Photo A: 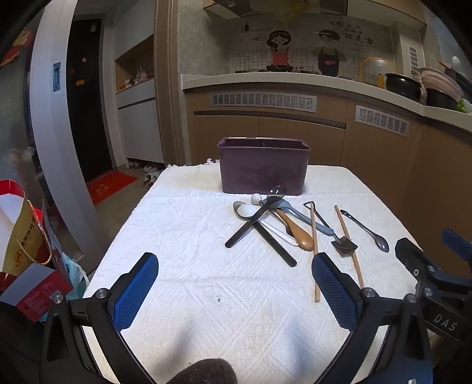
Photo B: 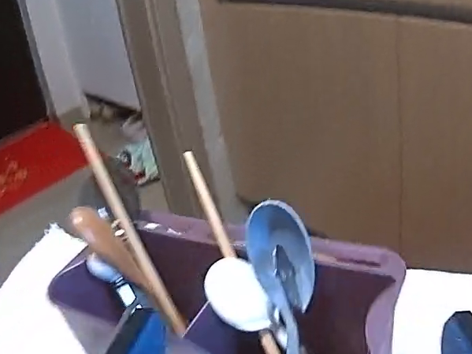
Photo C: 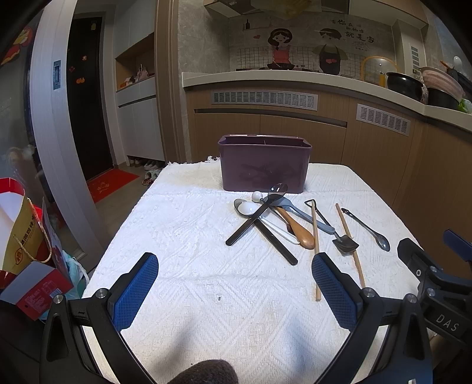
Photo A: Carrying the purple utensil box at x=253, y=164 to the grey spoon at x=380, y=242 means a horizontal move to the right in the frame.
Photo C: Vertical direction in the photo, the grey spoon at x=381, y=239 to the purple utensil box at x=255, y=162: up.
